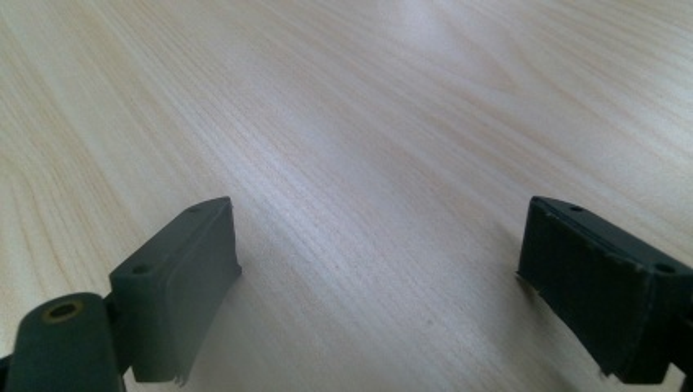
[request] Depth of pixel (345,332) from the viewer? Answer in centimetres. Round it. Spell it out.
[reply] twelve centimetres
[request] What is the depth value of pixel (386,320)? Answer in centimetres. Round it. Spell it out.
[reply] twelve centimetres
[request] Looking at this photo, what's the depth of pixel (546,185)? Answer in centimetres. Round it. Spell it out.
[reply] fourteen centimetres
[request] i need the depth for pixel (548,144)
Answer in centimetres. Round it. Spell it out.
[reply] fifteen centimetres
